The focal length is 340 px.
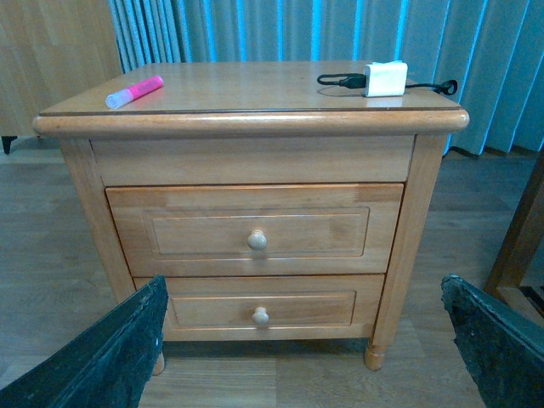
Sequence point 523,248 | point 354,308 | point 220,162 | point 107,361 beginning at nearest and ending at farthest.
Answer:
1. point 107,361
2. point 220,162
3. point 354,308
4. point 523,248

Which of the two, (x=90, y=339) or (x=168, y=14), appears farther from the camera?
(x=168, y=14)

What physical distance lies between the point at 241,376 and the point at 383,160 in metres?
0.481

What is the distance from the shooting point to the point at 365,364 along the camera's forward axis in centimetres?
65.4

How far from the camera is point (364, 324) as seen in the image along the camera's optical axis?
1.835 feet

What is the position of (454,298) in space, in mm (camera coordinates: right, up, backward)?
(51, -25, -94)

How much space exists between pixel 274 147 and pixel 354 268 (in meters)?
0.219

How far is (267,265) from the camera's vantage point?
0.481m

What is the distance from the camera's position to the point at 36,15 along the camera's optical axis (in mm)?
1236

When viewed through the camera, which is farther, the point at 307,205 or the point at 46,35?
the point at 46,35

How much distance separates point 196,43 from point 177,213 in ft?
3.449

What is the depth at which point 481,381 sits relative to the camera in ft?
0.272

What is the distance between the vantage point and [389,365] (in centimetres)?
65.3

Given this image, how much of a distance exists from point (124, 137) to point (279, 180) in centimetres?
18.2

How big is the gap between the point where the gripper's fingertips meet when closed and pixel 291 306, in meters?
0.450

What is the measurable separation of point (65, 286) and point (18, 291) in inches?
4.40

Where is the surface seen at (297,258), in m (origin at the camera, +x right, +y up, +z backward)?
(0.035, -0.071, -0.475)

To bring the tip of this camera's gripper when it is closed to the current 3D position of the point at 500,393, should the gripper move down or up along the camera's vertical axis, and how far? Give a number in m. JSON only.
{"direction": "down", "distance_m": 0.020}

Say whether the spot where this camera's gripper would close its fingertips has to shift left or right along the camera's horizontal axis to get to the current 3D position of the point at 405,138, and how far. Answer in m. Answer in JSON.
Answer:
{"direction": "right", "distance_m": 0.144}

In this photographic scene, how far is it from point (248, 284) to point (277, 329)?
11.4 cm

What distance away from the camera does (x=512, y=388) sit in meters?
0.074

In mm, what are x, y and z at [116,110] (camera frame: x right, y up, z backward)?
(-169, 106, -365)

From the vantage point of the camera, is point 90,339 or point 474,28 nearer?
point 90,339

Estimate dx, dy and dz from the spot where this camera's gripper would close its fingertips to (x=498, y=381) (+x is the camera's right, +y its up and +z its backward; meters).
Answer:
(0.044, -0.017, 0.023)

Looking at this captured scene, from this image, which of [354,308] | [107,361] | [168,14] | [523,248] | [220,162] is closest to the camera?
[107,361]

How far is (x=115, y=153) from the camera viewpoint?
390 millimetres

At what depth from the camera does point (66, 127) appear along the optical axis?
0.362 metres
